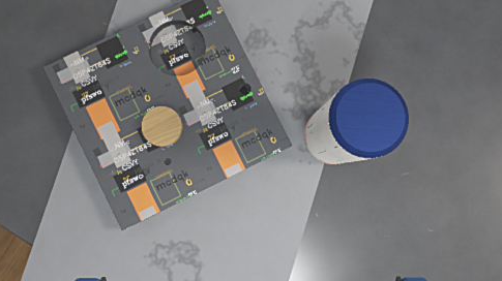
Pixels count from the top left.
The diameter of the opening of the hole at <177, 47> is 0.05 meters.
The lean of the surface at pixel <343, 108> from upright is 89°.
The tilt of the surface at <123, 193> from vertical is 90°.
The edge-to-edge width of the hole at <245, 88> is 0.01 meters.
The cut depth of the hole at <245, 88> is 0.01 meters.
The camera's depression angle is 85°.
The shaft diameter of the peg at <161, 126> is 0.04 meters.
